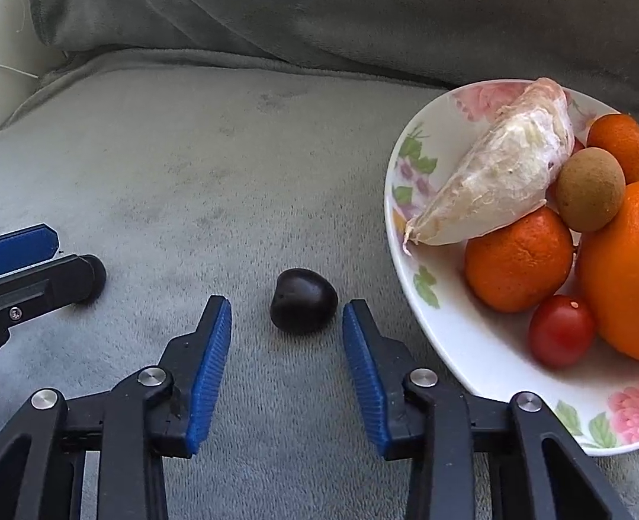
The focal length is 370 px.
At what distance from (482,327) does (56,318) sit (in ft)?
0.611

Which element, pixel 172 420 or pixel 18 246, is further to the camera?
pixel 18 246

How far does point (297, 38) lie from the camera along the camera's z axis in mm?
221

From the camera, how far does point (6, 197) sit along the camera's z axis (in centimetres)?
19.9

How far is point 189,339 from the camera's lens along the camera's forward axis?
3.65 inches

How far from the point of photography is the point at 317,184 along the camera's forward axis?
17.6 cm

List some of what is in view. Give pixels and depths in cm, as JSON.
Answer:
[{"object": "cherry tomato", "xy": [561, 331], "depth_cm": 10.0}, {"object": "white floral plate", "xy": [405, 197], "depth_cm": 13.0}, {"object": "peeled citrus segment", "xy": [500, 174], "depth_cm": 9.5}, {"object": "small orange", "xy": [518, 260], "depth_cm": 10.3}, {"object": "brown round fruit", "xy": [590, 188], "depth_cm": 8.9}]

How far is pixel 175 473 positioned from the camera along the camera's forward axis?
0.108 metres

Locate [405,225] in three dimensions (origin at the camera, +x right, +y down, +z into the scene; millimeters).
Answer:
(30, -11, 123)

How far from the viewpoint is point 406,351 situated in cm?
10.0

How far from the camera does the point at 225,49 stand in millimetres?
247

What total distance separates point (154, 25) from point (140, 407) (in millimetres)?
304

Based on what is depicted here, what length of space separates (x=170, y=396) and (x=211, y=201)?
0.397 ft

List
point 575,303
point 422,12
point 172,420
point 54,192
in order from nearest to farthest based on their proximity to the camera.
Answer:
1. point 172,420
2. point 575,303
3. point 422,12
4. point 54,192

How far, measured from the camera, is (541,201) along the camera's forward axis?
100mm

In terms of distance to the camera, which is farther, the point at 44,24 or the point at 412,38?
the point at 44,24

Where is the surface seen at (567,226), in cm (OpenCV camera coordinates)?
(8.3, -0.8, 10.1)

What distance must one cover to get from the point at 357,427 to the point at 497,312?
2.46 inches
